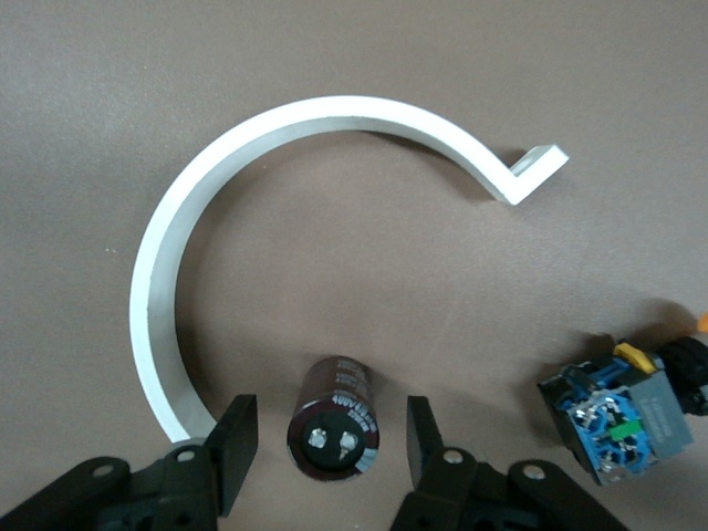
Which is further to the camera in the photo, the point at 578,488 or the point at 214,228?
the point at 214,228

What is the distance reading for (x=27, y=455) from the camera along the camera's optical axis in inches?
7.26

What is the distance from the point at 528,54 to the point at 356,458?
165 millimetres

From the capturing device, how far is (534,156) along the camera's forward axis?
157 mm

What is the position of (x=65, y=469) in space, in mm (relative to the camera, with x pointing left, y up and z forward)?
(127, -87, 185)

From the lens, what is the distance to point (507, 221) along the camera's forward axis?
0.579 ft

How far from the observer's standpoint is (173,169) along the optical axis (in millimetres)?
173

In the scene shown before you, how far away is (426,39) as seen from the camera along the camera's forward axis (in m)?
0.169

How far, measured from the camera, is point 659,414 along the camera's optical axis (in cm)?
15.6

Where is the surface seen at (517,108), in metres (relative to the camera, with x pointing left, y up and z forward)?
(-0.064, 0.065, 0.172)

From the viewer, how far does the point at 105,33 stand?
16.7 cm

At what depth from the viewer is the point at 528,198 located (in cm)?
17.6

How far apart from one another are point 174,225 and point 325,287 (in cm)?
6.3

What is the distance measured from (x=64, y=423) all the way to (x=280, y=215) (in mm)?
130

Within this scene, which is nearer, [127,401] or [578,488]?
[578,488]

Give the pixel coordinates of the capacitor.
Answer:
(334, 435)

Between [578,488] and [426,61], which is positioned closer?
[578,488]

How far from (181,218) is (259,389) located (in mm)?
78
